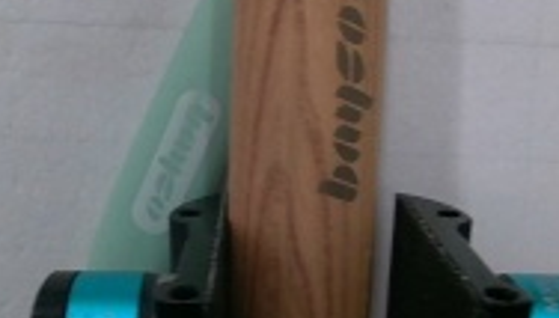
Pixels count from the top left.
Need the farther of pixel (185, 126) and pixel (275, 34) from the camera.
pixel (185, 126)
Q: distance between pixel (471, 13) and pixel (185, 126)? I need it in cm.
approximately 5 centimeters
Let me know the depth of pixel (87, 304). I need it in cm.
approximately 7 centimeters
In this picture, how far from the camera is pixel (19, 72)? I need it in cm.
approximately 11 centimeters
